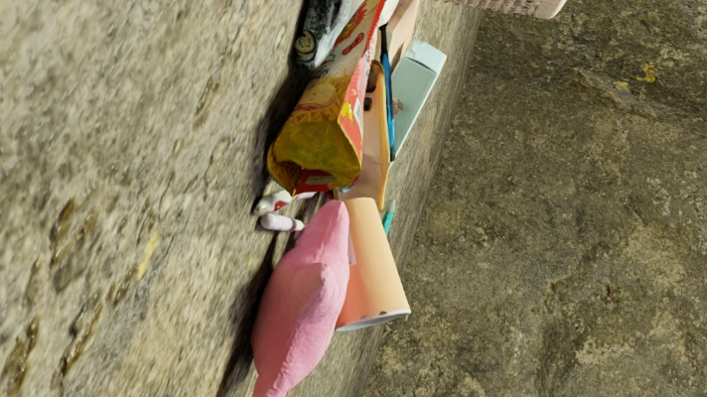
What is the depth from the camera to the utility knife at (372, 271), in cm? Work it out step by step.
Edge pixels: (367, 196), (359, 328)
True size across the line of sight ~ 15.0 cm
Apparent size = sqrt((367 - 359)**2 + (328 - 196)**2) = 132 px
Focal length ~ 910 px
Depth = focal length * true size / apparent size = 910 * 15.0 / 132 = 103.4 cm
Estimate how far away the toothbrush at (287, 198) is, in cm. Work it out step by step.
Edge pixels: (252, 211), (351, 185)
True size across the line of sight ~ 9.1 cm
Apparent size = sqrt((351 - 252)**2 + (211 - 185)**2) = 102 px
Depth = focal length * true size / apparent size = 910 * 9.1 / 102 = 81.2 cm
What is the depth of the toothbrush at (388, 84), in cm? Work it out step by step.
Edge pixels: (381, 25), (395, 158)
True size across the line of sight ~ 14.9 cm
Apparent size = sqrt((395 - 381)**2 + (158 - 25)**2) = 134 px
Depth = focal length * true size / apparent size = 910 * 14.9 / 134 = 101.2 cm
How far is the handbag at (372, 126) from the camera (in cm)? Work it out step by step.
Edge pixels: (380, 61), (349, 200)
True size across the line of sight ~ 15.2 cm
Apparent size = sqrt((380 - 349)**2 + (200 - 61)**2) = 142 px
Depth = focal length * true size / apparent size = 910 * 15.2 / 142 = 97.4 cm
